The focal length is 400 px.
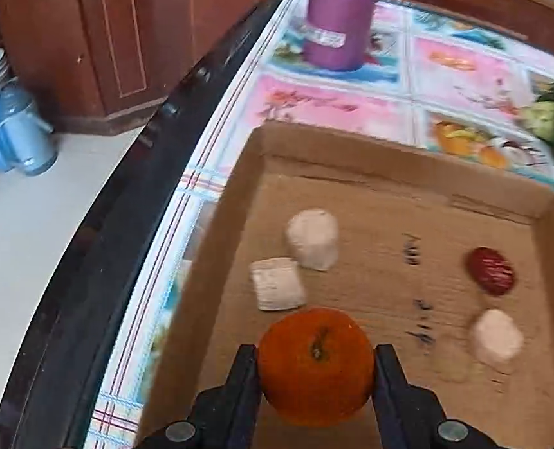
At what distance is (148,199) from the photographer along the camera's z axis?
0.786 feet

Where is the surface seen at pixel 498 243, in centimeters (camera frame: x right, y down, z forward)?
(14.2, 1.0, 22.7)

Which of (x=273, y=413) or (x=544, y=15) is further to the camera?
(x=544, y=15)

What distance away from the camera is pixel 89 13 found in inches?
41.73

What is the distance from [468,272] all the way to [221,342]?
0.14m

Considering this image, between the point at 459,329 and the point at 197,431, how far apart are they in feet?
0.53

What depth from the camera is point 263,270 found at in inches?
7.23

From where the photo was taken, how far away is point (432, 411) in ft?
0.26

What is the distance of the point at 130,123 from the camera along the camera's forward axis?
1.46m

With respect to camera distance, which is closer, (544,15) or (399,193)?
(399,193)

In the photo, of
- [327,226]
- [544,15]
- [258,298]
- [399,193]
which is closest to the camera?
[258,298]

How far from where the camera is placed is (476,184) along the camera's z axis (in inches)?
8.96

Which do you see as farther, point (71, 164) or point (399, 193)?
point (71, 164)

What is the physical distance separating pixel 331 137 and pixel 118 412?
19.0 centimetres

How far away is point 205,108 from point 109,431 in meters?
0.23

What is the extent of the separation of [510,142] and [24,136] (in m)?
1.46

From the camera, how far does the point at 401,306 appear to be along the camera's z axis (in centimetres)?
19.7

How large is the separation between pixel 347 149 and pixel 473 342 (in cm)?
13.4

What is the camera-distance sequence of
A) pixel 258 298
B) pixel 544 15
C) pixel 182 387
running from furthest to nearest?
pixel 544 15 > pixel 258 298 > pixel 182 387

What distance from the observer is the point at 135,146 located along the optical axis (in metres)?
0.29

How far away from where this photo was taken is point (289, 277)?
18.3 centimetres

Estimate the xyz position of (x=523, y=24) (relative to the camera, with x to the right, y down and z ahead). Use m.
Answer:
(0.744, -0.649, 0.943)

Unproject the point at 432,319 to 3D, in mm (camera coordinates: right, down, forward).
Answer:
(82, 50, 192)
